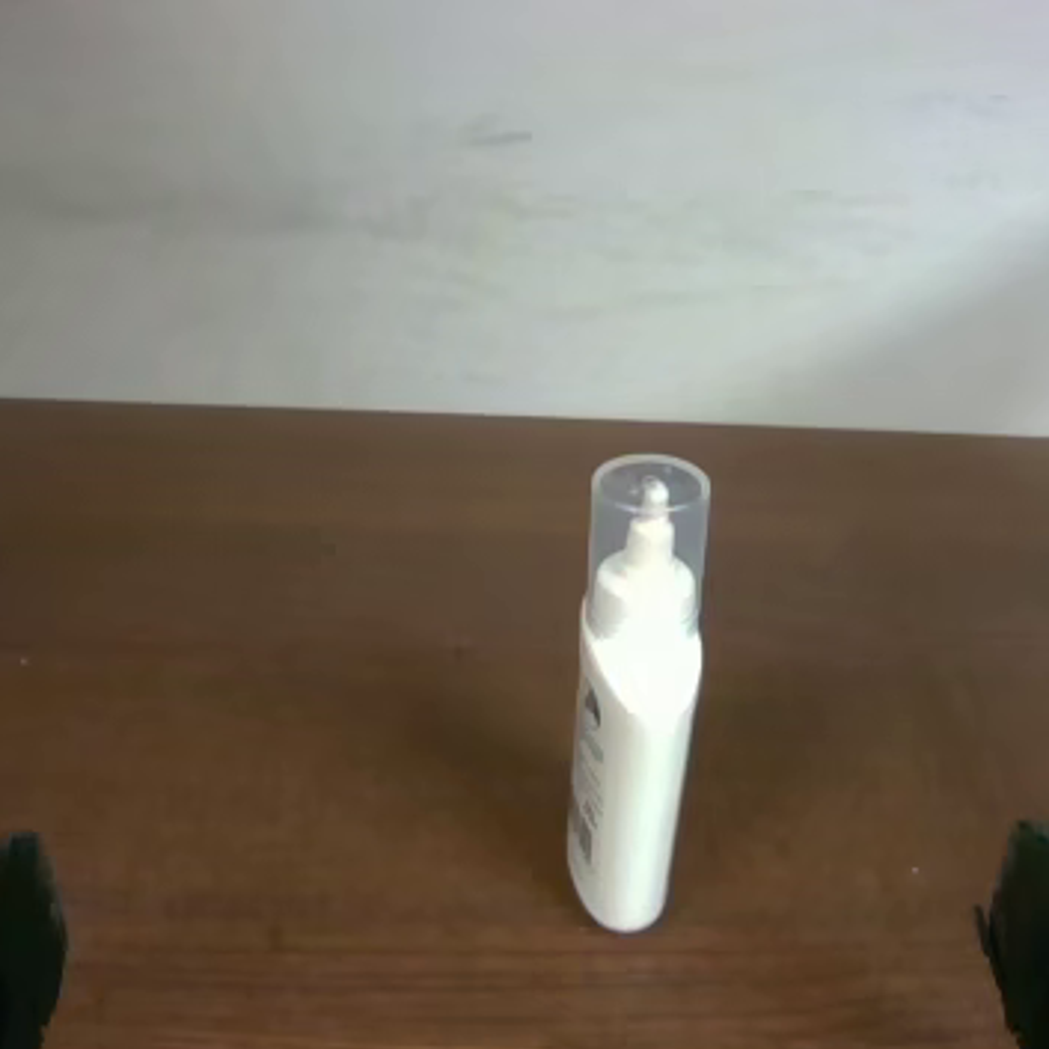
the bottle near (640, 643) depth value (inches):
9.7
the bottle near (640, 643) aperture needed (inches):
1.2
